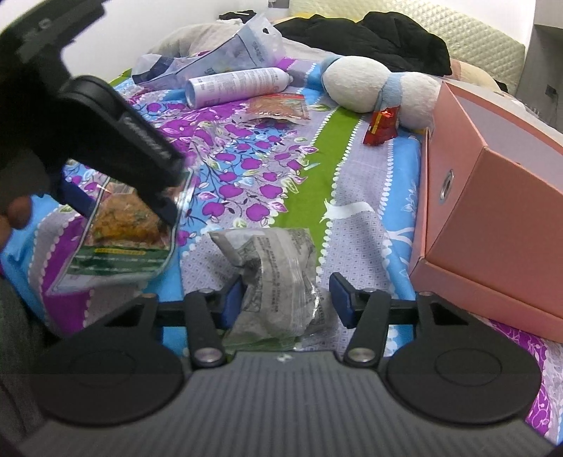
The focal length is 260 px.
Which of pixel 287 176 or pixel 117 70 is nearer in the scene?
pixel 287 176

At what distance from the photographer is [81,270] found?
156 millimetres

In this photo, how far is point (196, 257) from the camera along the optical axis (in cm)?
17.9

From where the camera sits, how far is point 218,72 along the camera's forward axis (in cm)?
41.8

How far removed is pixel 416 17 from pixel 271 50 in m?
1.577

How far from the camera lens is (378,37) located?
63.5 centimetres

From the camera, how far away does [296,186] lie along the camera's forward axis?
0.845 feet

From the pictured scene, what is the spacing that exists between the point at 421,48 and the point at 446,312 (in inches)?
38.24

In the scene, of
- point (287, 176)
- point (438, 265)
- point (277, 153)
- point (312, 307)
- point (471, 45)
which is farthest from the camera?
point (471, 45)

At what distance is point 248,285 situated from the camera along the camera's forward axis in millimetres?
129

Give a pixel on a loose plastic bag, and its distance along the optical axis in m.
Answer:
(218, 59), 0.396 m

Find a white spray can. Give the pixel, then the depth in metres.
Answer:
(239, 86), 0.423 metres

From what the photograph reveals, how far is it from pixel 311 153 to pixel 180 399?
0.308 m

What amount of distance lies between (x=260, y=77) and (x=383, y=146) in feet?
0.890

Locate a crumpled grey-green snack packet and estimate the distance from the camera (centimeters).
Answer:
[278, 281], 12.5 centimeters

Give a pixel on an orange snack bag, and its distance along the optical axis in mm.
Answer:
(278, 107), 384 mm

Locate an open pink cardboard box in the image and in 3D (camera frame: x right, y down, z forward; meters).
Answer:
(493, 211), at (0.121, -0.008, 0.113)

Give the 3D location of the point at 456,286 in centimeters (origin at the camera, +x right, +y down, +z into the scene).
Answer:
(12.5, 4.3, 15.3)

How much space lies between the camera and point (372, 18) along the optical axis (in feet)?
2.241

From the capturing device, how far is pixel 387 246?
0.610ft

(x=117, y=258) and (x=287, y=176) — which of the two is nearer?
(x=117, y=258)

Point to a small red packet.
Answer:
(382, 126)

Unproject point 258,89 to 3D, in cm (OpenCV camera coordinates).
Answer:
(-4.5, -26.5, 45.1)
